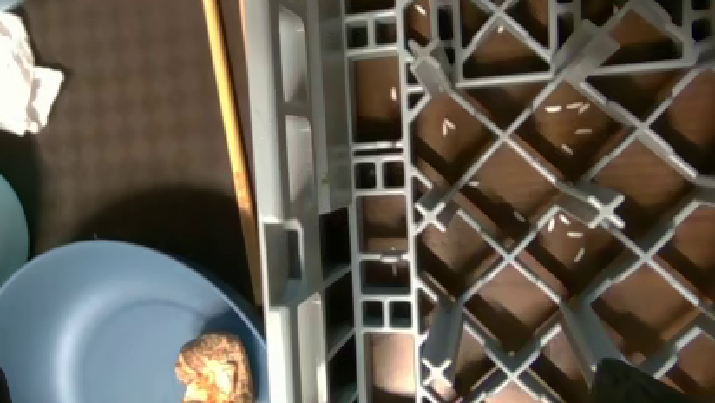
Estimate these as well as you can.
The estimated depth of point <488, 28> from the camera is 24.7 centimetres.
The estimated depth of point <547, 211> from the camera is 25.4 centimetres.
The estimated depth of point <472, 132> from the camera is 27.0 centimetres.
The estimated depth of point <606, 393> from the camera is 8.7 centimetres.
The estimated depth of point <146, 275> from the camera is 29.6 centimetres.
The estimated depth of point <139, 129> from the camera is 30.9 centimetres.
